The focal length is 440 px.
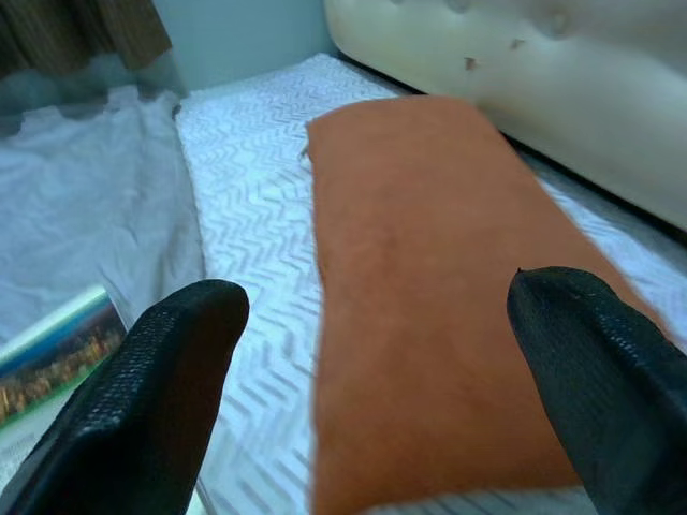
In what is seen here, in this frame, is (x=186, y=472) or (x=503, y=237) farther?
(x=503, y=237)

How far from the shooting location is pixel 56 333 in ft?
1.32

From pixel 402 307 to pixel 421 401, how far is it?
0.211ft

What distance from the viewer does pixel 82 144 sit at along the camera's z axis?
2.453 ft

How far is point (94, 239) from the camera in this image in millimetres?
530

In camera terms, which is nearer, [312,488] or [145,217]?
[312,488]

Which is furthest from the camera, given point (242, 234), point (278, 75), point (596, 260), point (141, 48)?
point (278, 75)

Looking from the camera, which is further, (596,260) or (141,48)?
(141,48)

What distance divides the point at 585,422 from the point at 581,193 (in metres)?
0.51

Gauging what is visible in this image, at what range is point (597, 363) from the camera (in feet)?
0.23

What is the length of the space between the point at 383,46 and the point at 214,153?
14.27 inches

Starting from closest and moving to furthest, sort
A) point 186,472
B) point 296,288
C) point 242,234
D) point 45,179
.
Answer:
point 186,472, point 296,288, point 242,234, point 45,179

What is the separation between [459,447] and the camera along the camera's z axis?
223mm

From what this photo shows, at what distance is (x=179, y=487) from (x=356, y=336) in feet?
0.68

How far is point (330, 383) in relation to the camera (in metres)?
0.26

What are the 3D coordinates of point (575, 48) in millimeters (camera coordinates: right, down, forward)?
(233, -214, 439)

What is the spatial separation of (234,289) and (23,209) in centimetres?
67.6

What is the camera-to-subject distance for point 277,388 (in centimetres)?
35.9

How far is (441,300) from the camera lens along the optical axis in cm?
27.8

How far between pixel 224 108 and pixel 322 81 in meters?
0.21

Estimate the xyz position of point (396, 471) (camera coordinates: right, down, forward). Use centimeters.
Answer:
(2.5, 11.1, 22.4)

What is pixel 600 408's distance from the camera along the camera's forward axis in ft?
0.22

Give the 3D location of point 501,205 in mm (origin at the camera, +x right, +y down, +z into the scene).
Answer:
(126, -43, 355)
